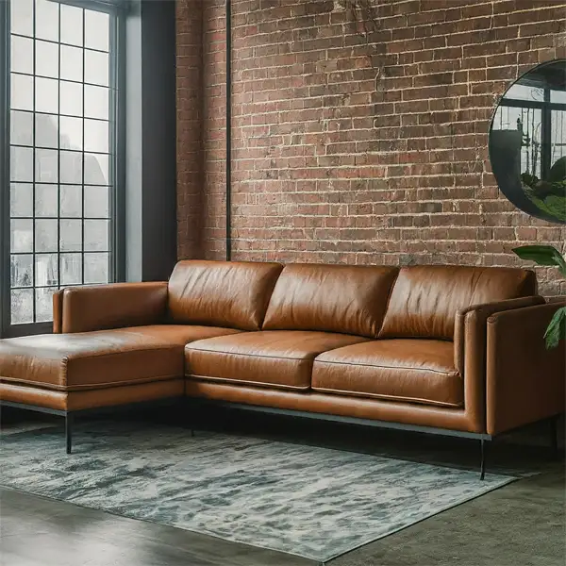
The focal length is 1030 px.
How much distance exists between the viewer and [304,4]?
623cm

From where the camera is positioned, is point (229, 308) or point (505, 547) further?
point (229, 308)

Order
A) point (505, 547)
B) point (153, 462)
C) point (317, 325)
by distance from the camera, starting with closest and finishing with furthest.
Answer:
point (505, 547), point (153, 462), point (317, 325)

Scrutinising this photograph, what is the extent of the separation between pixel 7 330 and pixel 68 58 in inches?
67.5

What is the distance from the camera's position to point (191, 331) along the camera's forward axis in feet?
18.7

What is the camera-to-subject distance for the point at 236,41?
657 cm

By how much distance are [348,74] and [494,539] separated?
10.8ft

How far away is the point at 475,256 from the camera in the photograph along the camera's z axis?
18.3 ft

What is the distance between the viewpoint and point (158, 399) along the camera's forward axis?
207 inches

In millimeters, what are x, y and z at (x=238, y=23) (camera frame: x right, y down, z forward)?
(-285, -1655, 6562)

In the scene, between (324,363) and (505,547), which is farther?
(324,363)

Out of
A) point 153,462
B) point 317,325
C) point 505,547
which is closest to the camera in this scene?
point 505,547

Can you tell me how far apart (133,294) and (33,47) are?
158 cm

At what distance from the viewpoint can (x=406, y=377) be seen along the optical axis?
4.59 meters

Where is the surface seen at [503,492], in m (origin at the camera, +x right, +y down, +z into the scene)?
(0.89, 0.85, 4.16)

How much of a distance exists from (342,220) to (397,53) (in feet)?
3.32

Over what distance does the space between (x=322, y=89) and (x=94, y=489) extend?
9.73 feet

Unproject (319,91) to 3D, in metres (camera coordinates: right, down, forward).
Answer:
(0.22, -1.15, 6.18)

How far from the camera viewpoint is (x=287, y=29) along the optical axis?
249 inches

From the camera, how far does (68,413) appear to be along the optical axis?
16.1 ft

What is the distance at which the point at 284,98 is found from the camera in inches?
250

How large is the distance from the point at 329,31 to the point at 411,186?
109 cm

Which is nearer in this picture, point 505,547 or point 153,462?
point 505,547
